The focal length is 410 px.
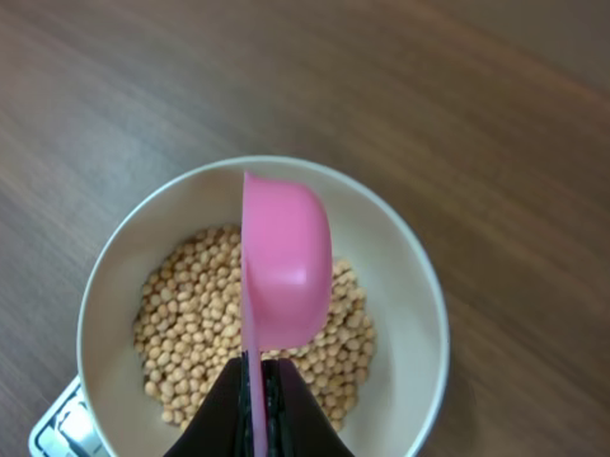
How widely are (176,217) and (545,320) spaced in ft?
0.847

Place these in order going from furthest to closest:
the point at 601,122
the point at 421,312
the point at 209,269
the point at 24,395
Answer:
the point at 601,122
the point at 24,395
the point at 209,269
the point at 421,312

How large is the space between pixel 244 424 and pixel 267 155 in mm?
282

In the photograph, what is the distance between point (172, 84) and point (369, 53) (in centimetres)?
17.9

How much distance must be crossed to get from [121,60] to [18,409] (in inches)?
11.72

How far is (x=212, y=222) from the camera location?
9.54 inches

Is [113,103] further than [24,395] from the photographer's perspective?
Yes

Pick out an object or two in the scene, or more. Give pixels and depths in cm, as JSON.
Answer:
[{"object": "soybeans", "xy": [188, 331], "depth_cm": 22.3}, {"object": "pink scoop", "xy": [286, 274], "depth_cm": 14.0}, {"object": "white bowl", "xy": [120, 298], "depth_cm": 20.4}]

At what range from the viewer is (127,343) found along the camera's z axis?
8.18 inches

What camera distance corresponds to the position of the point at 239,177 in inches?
8.68

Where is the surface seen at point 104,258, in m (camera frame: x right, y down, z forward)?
(-0.097, 0.014, 0.190)

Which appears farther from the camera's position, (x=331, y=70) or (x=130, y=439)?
(x=331, y=70)

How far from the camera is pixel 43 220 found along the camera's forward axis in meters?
0.302

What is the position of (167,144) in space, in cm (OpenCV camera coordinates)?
(-11.5, -7.0, 33.3)

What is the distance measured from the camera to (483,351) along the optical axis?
0.951 ft

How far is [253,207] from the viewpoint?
0.482 feet

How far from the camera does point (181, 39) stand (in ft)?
1.228

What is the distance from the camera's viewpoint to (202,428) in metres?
0.061
